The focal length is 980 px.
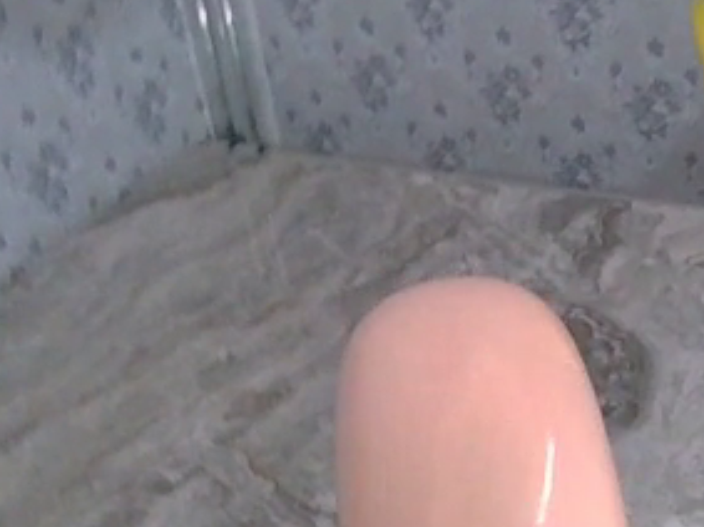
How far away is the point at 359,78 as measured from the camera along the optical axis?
81.6cm

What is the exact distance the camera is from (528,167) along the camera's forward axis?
2.556ft

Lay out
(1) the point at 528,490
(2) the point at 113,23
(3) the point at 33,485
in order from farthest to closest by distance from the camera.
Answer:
(2) the point at 113,23, (3) the point at 33,485, (1) the point at 528,490

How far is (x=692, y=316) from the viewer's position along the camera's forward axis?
21.03 inches

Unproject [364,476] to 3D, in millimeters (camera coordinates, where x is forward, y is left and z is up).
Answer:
(65, -1, -14)

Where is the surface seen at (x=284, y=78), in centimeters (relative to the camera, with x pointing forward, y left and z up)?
(85.4, 5.5, 15.7)

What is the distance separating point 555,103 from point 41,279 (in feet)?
1.27

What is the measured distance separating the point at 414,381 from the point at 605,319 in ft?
1.64

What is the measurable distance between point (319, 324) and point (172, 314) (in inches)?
3.72

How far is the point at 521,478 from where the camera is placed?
0.06 meters

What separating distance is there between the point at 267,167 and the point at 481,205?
18.1 cm

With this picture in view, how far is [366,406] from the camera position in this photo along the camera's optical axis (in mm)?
68

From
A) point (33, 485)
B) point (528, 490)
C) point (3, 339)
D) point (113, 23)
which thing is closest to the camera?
point (528, 490)

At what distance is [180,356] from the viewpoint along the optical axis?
1.883ft

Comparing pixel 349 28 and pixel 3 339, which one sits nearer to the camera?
pixel 3 339

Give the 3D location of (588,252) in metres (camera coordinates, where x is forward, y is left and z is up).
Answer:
(0.606, -0.150, 0.007)

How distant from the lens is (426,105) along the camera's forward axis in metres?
0.80

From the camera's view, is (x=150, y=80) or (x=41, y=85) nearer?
(x=41, y=85)

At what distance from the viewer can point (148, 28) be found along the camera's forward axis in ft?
2.59

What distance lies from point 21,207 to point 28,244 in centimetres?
2.7

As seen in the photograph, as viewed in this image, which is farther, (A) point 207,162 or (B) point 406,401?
(A) point 207,162

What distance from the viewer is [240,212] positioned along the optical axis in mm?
713

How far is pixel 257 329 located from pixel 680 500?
0.881ft
